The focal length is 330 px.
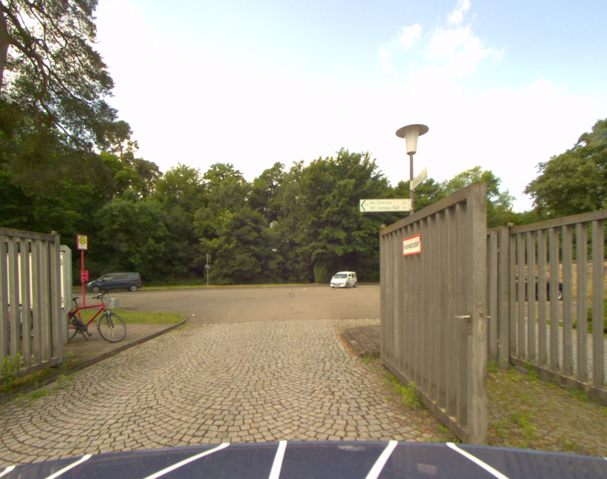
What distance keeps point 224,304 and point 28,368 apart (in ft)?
45.1

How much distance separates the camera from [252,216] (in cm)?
4757

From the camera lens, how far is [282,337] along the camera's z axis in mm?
8671

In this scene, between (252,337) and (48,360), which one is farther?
(252,337)

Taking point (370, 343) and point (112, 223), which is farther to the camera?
point (112, 223)

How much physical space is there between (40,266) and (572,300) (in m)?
7.38

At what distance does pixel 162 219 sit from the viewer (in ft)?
134

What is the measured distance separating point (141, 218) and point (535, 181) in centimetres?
4956

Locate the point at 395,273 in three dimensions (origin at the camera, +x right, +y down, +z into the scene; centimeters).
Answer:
(124, 47, 452)

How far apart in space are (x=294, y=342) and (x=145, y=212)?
36776 millimetres

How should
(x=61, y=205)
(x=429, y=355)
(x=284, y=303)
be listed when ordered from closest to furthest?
(x=429, y=355)
(x=284, y=303)
(x=61, y=205)

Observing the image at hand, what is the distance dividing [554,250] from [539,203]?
46.2 m

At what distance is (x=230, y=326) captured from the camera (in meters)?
10.8

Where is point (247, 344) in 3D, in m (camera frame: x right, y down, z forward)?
(-1.43, 2.61, 7.82)

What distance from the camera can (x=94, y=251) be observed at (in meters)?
37.9

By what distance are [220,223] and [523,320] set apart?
43.5 m

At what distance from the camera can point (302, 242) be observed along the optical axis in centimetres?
4582

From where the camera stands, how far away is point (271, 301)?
62.6 ft

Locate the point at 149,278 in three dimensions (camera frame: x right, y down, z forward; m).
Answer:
(-22.01, 5.54, 44.85)

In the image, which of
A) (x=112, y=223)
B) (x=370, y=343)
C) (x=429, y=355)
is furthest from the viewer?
(x=112, y=223)

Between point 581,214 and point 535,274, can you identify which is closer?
point 535,274

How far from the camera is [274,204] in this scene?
210 ft

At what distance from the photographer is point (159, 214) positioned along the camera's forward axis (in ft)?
138
